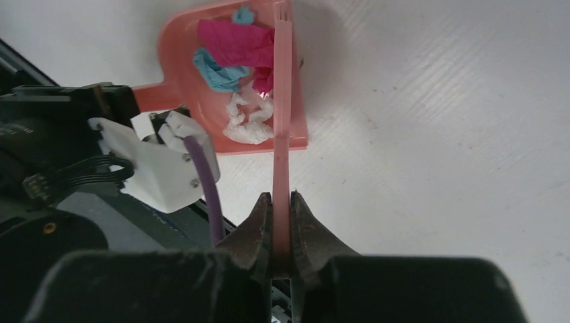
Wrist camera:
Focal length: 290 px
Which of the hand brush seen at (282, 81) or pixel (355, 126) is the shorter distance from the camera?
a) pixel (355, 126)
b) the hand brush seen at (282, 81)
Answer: b
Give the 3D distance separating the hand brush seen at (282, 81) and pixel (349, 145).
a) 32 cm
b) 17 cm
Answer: b
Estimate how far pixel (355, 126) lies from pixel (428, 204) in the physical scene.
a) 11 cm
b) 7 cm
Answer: a
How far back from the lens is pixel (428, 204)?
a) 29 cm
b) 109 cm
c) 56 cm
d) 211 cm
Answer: a
